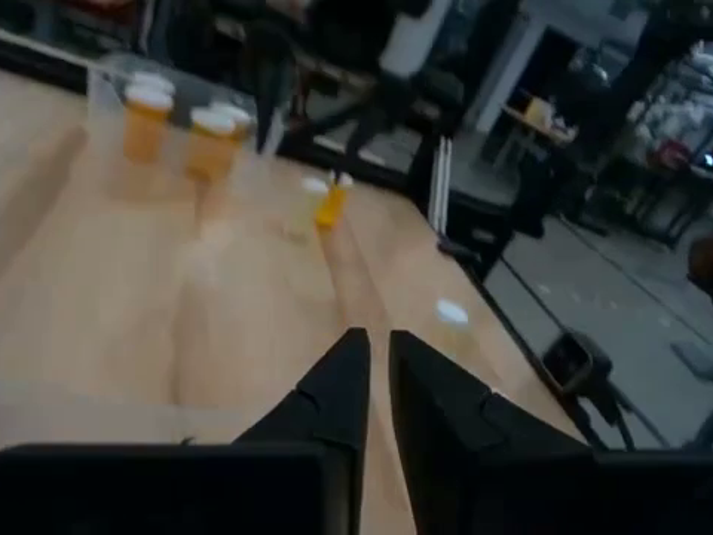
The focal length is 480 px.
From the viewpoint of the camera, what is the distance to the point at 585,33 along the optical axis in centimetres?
466.1

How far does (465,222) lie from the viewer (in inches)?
33.62

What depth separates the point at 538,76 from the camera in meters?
4.755

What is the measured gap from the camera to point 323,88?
1.103 ft

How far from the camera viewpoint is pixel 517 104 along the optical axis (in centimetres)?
483.4

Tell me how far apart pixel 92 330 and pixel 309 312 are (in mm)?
165

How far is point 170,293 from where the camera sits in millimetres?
339

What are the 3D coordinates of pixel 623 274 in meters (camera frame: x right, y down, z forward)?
(2.322, 0.060, 4.252)

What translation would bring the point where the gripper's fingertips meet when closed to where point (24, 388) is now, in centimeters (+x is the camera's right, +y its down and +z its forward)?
(-17.0, 3.9, 11.9)

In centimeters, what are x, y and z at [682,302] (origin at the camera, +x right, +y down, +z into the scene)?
(265.9, 28.6, 398.1)

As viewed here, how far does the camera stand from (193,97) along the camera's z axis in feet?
1.942

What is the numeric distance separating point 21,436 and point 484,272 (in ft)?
2.574

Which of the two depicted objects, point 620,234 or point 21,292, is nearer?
point 21,292

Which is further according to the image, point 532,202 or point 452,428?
point 532,202

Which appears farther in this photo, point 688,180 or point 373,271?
point 688,180

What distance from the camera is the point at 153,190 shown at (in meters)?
0.463

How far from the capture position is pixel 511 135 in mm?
4691

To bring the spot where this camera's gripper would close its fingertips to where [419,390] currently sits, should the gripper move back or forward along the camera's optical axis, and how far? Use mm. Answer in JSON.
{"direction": "back", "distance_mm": 30}

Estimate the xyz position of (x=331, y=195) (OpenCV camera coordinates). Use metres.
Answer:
(-0.028, -0.080, 0.538)

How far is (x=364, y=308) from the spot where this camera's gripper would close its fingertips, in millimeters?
328

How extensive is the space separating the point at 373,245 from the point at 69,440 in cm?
40.2

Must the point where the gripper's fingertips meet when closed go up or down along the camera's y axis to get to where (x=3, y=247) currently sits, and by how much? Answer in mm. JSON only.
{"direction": "up", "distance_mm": 34}

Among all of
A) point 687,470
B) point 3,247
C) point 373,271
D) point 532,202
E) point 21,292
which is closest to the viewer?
point 687,470

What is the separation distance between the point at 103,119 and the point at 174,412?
0.361 meters

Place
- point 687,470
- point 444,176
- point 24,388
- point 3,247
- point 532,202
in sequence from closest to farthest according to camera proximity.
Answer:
point 687,470
point 24,388
point 3,247
point 444,176
point 532,202

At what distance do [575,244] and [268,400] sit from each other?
4731mm

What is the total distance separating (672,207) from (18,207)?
506.1cm
